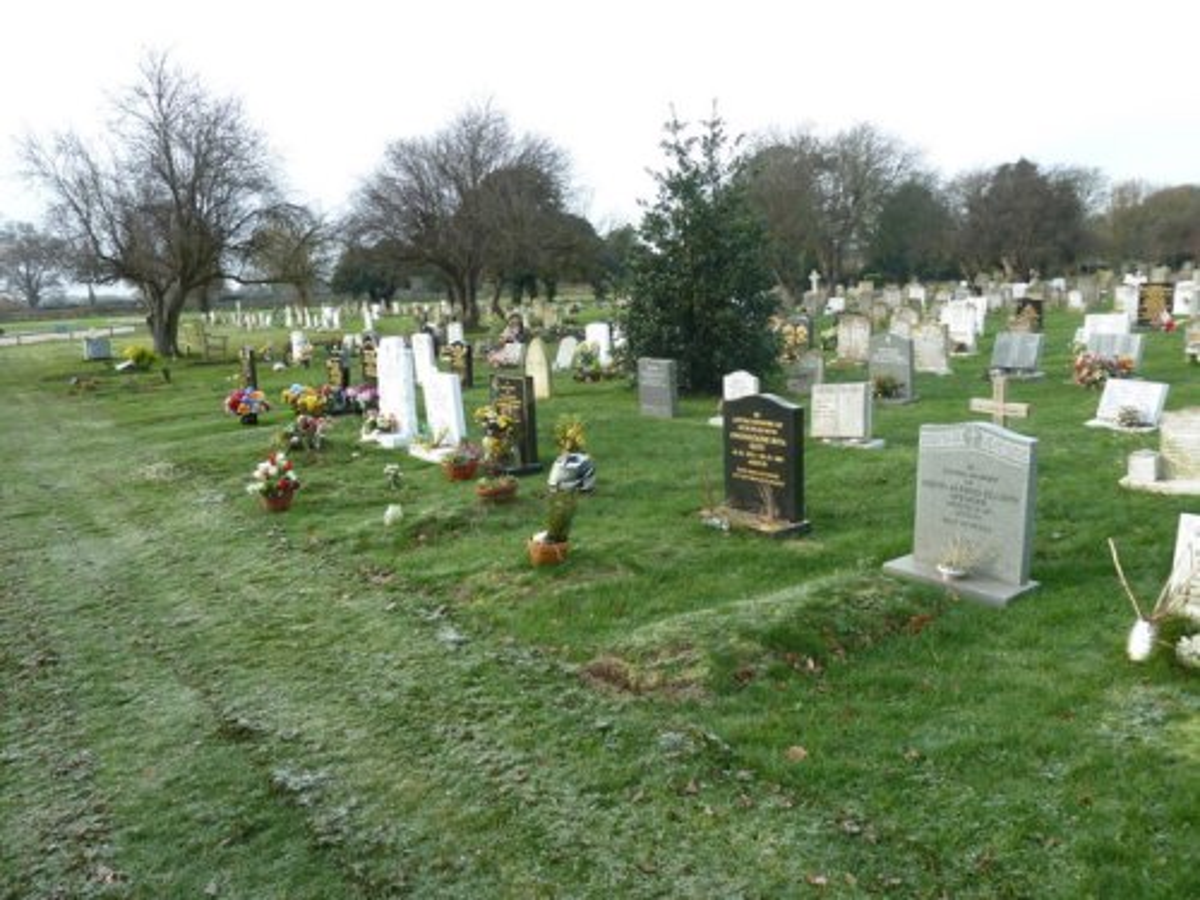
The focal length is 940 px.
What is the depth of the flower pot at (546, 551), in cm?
862.5
